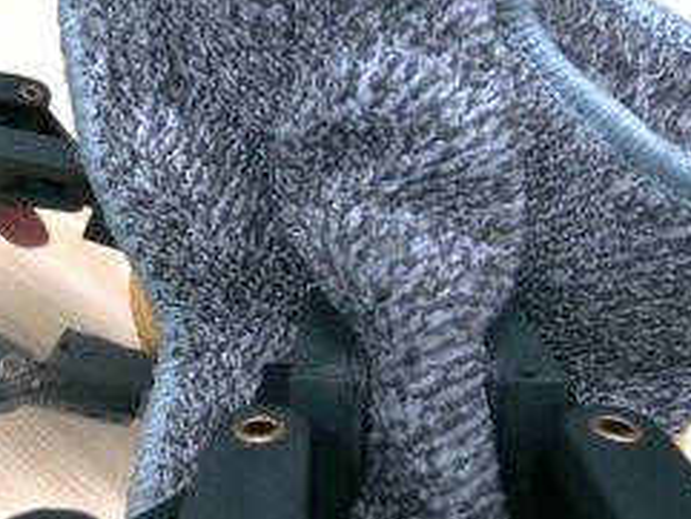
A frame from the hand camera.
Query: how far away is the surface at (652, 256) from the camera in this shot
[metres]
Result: Depth: 0.094 metres.
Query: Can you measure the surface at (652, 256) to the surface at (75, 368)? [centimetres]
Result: Somewhere around 12.9 centimetres.
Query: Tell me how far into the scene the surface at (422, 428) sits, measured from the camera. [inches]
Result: Approximately 3.0 inches.
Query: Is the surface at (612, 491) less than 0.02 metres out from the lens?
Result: No
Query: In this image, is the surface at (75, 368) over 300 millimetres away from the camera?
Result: No
